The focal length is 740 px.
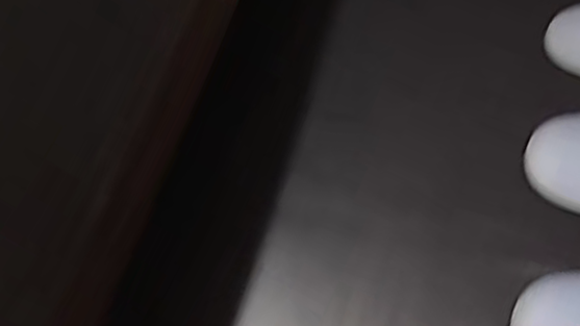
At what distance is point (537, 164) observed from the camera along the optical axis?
0.473 metres

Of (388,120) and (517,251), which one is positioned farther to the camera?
(388,120)

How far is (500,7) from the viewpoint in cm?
56.8

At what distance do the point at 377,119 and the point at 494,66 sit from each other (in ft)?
0.311

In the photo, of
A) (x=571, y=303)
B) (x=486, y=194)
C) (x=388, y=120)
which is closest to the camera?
(x=571, y=303)

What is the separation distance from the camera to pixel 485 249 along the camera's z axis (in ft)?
1.456

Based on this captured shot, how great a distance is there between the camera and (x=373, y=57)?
0.562 m

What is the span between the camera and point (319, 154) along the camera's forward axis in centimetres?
51.5

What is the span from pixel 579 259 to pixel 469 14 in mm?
219

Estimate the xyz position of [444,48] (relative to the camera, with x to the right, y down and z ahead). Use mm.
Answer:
(115, -86, 555)

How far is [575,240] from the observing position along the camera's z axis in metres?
0.443

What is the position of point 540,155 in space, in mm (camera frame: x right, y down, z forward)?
(161, -5, 474)

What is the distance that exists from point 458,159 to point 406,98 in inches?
2.59

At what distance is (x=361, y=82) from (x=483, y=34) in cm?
9.8

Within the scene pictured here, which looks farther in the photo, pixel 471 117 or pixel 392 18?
pixel 392 18

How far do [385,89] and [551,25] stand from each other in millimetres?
128

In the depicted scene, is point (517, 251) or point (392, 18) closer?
point (517, 251)

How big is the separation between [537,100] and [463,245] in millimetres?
131

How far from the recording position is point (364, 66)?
1.836 feet

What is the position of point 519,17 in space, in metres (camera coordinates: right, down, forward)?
(0.173, -0.110, 0.560)

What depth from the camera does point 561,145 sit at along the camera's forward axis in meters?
0.476

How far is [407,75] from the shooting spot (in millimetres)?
549

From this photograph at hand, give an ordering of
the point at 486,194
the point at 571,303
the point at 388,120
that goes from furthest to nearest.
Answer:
the point at 388,120, the point at 486,194, the point at 571,303
